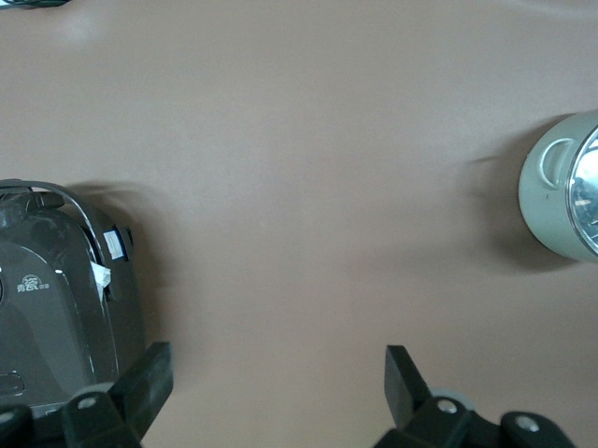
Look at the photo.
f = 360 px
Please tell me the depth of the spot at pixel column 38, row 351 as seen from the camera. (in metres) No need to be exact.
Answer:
Somewhere near 0.49 m.
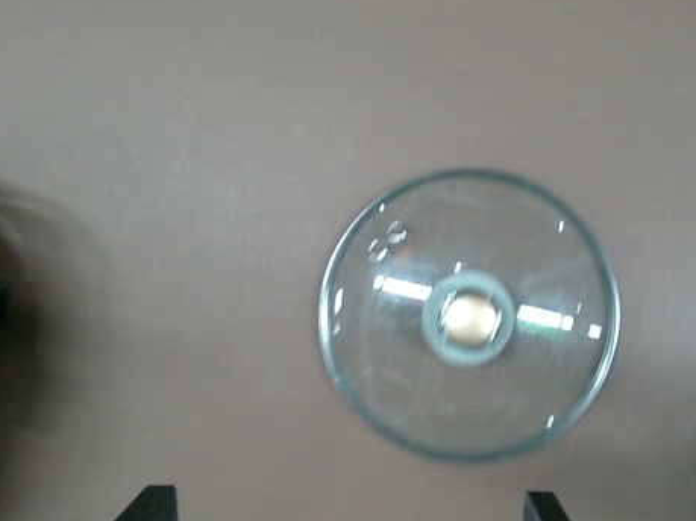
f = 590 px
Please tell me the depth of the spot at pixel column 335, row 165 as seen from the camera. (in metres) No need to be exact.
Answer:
Somewhere near 0.50 m.
